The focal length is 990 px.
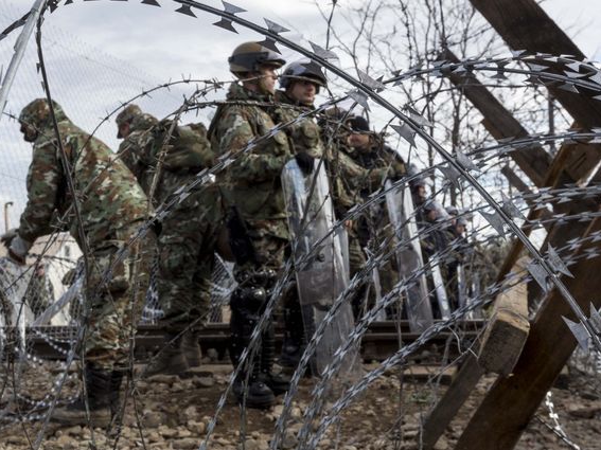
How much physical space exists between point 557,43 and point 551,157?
2.18m

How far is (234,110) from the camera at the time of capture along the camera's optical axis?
21.2 ft

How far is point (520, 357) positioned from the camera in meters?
2.43

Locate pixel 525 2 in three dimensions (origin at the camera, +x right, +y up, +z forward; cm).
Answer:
(59, 59, 271)

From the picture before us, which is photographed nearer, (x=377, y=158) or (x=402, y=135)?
(x=402, y=135)

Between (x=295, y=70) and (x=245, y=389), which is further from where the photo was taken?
(x=295, y=70)

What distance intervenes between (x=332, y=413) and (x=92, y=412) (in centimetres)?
392

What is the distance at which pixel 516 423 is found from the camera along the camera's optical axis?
2.44 m

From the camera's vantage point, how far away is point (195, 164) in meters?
7.10

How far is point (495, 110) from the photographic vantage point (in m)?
4.50

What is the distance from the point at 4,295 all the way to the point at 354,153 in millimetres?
4911

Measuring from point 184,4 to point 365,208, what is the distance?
0.83m

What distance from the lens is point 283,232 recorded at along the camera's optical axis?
6.86m

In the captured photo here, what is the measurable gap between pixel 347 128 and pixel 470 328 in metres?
6.23

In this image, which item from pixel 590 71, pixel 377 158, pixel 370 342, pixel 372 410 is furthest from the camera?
pixel 370 342

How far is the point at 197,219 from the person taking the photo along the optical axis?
7.37 m

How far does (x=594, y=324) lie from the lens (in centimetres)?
184

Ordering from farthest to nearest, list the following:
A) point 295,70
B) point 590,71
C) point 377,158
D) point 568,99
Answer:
point 295,70
point 377,158
point 568,99
point 590,71

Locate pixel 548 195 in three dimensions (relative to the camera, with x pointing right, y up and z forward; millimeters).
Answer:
(550, 65, 2258)

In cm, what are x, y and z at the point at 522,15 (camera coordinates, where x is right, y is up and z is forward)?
(59, 56, 271)

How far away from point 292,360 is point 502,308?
5.06 metres

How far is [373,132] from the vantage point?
2.08 m

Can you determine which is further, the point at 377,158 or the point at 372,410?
the point at 372,410
